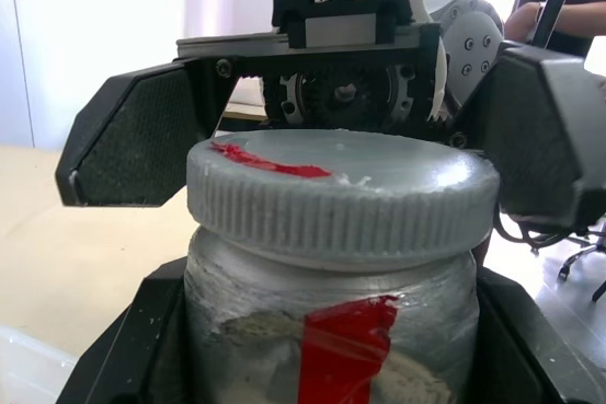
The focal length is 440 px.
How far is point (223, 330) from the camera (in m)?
0.067
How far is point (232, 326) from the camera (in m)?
0.065
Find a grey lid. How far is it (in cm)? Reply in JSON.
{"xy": [400, 199], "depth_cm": 5.6}
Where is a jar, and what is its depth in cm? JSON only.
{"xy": [334, 311], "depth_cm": 6.0}
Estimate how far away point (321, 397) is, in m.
0.064
